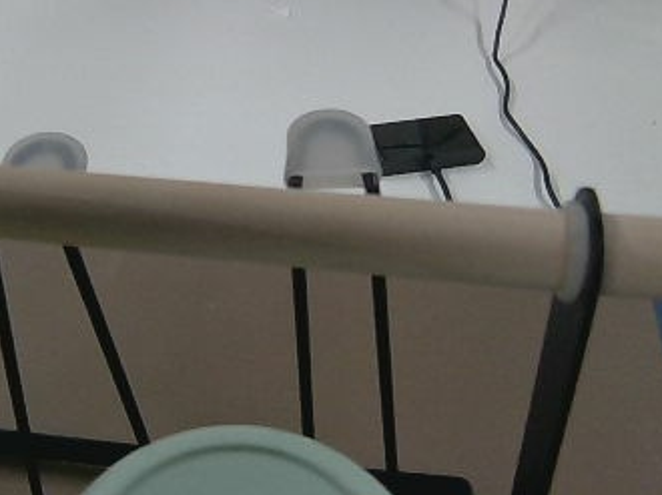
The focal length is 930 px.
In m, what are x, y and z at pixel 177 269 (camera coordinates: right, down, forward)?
(-0.068, 0.010, 0.406)

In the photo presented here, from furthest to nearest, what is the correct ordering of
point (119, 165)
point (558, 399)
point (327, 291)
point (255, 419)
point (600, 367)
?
point (119, 165) > point (327, 291) > point (600, 367) > point (255, 419) > point (558, 399)

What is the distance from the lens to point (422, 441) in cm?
34.3

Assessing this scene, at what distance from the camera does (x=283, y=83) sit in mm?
721

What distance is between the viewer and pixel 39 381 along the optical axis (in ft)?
1.174

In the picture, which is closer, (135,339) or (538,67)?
(135,339)

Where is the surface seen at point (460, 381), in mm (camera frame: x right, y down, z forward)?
(48, 51, 364)

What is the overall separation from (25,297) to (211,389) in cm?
9.8

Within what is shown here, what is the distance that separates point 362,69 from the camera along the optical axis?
738 mm

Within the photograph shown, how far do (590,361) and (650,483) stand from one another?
55 millimetres

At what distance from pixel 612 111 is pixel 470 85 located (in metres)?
0.103

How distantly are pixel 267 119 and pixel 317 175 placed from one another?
0.488 meters

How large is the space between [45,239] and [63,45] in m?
0.639

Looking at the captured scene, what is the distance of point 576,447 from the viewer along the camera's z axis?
0.344 metres

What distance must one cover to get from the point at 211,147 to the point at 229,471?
1.720ft

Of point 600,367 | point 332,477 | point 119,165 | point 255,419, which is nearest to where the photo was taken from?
point 332,477

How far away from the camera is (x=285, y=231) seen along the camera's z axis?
163 mm

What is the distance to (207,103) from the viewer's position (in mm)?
697

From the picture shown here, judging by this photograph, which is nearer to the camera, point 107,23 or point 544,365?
point 544,365

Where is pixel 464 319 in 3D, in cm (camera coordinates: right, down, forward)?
(5.3, 2.9, 38.8)

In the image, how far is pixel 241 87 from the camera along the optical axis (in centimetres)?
71.5

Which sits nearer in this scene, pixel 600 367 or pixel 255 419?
pixel 255 419

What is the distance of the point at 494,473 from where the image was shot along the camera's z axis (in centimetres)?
33.4
